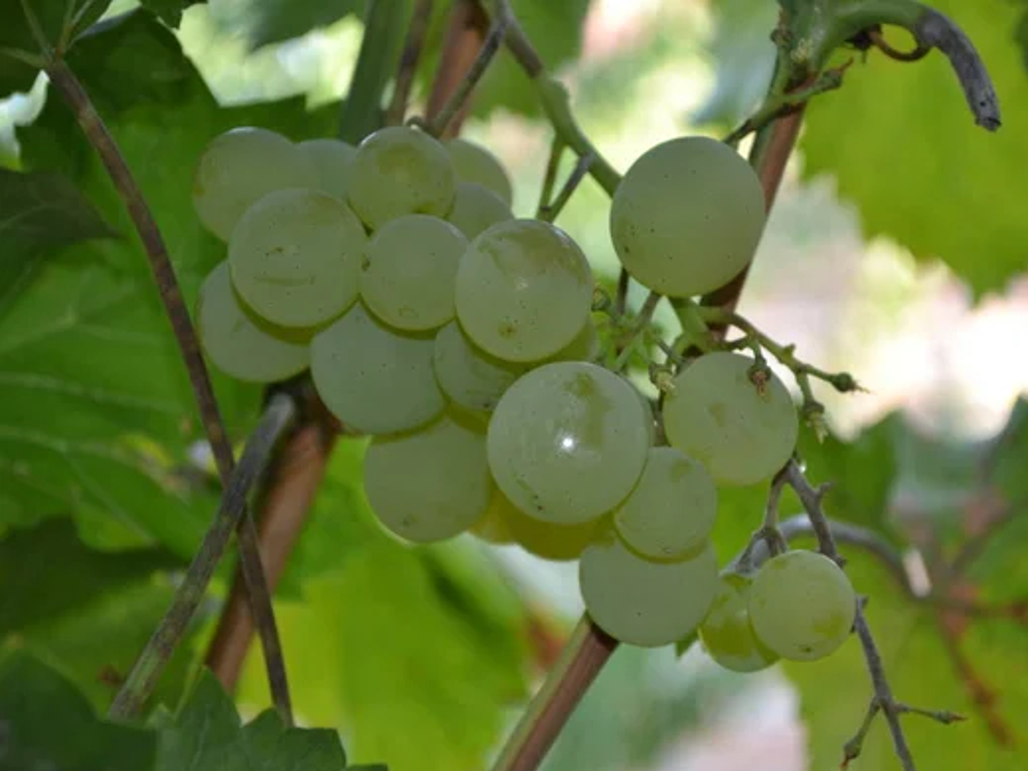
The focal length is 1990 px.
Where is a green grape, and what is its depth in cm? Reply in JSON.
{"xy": [568, 441], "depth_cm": 22.1}
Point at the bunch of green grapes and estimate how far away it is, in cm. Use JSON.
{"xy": [520, 370], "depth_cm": 24.1}
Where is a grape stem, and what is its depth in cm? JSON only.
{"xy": [200, 390], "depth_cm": 26.0}
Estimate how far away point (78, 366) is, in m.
0.332
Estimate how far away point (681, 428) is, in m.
0.238
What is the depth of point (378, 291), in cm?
24.1
